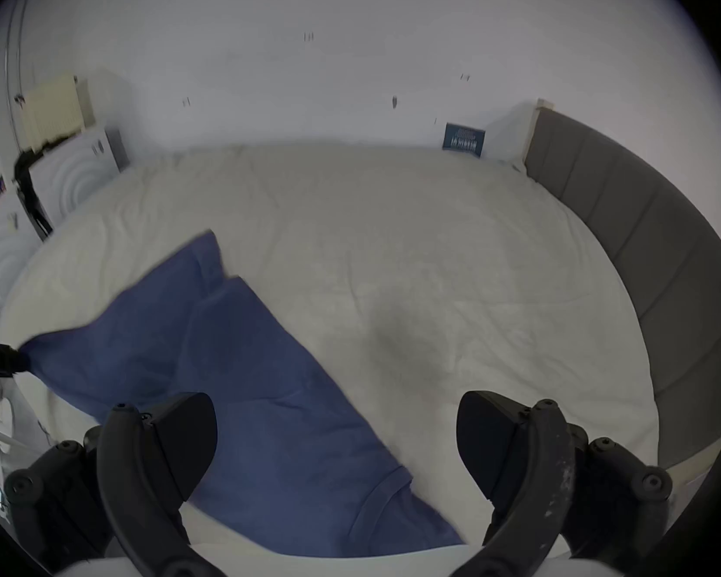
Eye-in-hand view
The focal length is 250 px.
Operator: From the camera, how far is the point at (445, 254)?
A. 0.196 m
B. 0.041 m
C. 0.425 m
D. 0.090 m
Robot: C
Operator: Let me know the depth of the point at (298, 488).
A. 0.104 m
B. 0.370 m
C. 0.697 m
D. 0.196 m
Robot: D
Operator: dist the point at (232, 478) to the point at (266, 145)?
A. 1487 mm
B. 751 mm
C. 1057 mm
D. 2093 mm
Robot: C
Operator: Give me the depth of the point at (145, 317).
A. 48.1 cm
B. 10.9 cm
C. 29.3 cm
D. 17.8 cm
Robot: C
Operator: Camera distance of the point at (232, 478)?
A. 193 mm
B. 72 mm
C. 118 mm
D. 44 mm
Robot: A
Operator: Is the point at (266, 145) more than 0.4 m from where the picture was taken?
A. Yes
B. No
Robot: A
